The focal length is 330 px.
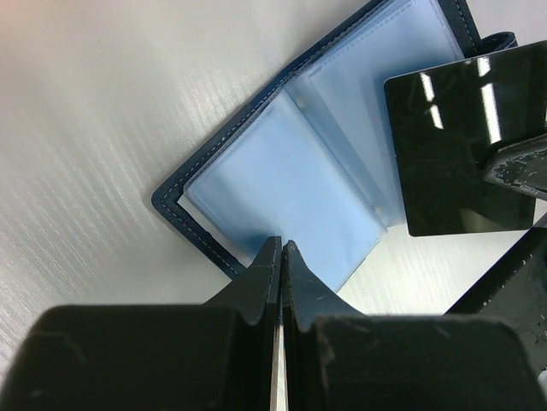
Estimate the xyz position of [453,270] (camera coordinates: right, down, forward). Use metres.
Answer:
(0.122, 0.045, 0.231)

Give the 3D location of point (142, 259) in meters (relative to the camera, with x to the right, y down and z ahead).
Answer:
(-0.055, 0.021, 0.134)

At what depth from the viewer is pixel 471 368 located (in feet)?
0.099

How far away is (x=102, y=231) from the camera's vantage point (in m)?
0.126

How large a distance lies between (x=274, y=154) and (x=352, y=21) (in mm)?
77

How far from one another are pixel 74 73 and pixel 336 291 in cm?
15.0

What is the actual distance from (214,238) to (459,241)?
6.91 inches

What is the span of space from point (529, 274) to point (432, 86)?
0.754ft

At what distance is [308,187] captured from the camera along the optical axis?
157 mm

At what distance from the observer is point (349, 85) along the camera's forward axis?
0.471 feet

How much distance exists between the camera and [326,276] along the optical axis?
16.9 cm

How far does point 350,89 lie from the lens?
0.473 feet

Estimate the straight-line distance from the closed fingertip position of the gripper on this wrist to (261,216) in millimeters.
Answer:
17

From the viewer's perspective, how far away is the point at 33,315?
119 millimetres

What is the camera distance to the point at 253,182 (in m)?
0.145

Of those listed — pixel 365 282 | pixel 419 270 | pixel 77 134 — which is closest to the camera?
pixel 77 134

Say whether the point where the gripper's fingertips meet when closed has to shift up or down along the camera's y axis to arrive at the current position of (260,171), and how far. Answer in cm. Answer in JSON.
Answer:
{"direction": "up", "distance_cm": 3.4}

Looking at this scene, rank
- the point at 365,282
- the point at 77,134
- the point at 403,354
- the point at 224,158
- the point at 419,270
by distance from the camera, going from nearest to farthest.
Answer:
the point at 403,354
the point at 77,134
the point at 224,158
the point at 365,282
the point at 419,270

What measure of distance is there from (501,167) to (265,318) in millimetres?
118

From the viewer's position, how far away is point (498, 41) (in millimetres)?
142

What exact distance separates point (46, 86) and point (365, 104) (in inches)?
4.80

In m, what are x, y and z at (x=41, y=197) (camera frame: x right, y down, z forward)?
(-0.083, -0.003, 0.115)

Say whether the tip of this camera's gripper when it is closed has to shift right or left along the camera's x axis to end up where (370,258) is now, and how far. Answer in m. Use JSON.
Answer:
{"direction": "right", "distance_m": 0.053}

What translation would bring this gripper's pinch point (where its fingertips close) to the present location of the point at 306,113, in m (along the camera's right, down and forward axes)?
(0.012, -0.061, 0.002)

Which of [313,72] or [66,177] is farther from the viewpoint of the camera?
[313,72]

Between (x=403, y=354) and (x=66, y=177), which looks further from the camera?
(x=66, y=177)

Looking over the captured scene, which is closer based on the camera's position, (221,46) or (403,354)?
(403,354)
